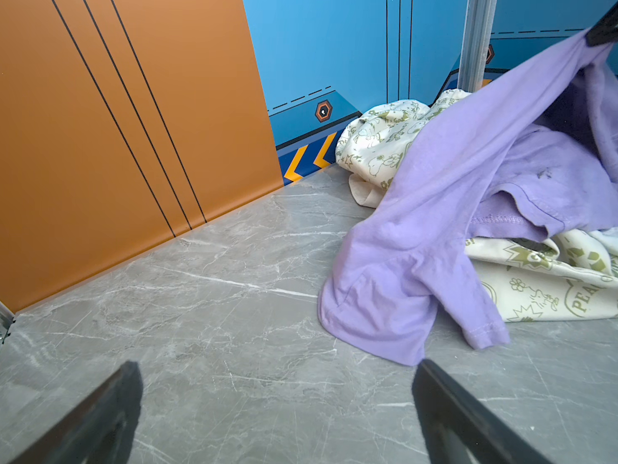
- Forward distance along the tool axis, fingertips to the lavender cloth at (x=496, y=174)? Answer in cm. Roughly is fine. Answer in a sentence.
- The fingertips would come level with the lavender cloth at (x=496, y=174) after a forward move of 24 centimeters.
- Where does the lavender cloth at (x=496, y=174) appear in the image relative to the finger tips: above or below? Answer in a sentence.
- The lavender cloth at (x=496, y=174) appears above the finger tips in the image.
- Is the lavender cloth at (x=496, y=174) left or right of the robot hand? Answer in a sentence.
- Relative to the end effector, the lavender cloth at (x=496, y=174) falls on the right.
